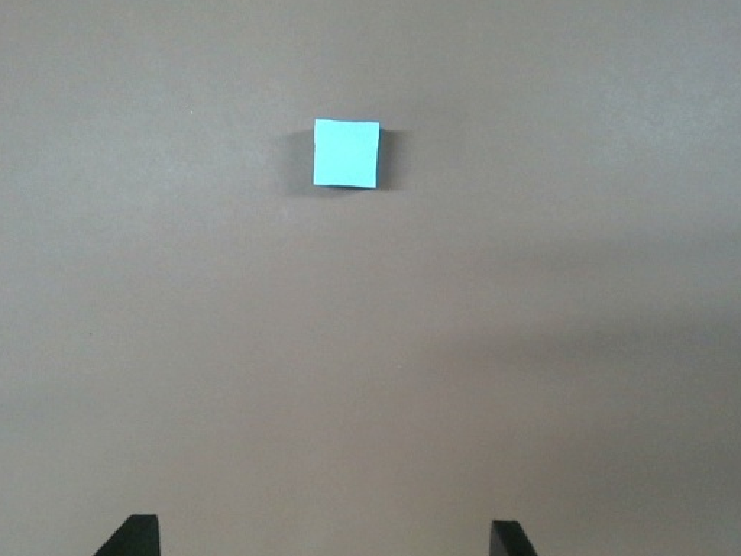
Estimate the straight-line distance from the gripper tips to the blue block at <345, 145>. A rough figure will do. Answer: The gap is 45 centimetres.
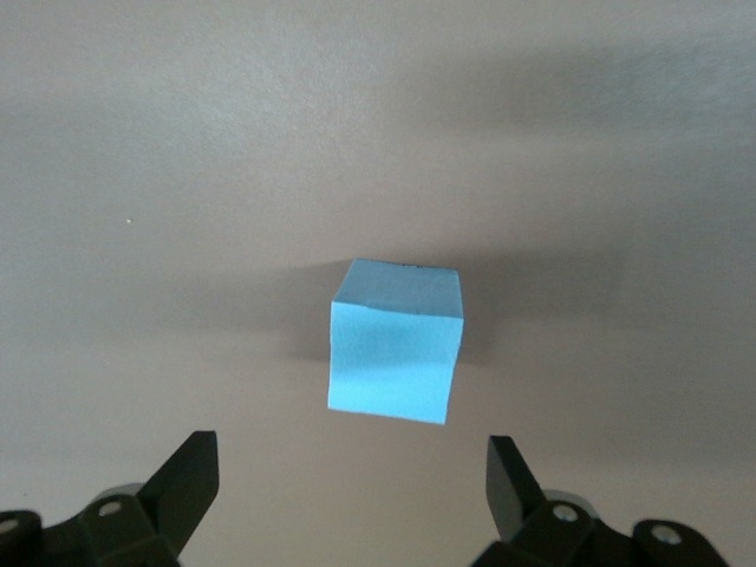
Estimate the straight-line distance from the gripper tips to the blue block at <397, 319>. A rough figure will do. Answer: The gap is 7 centimetres.
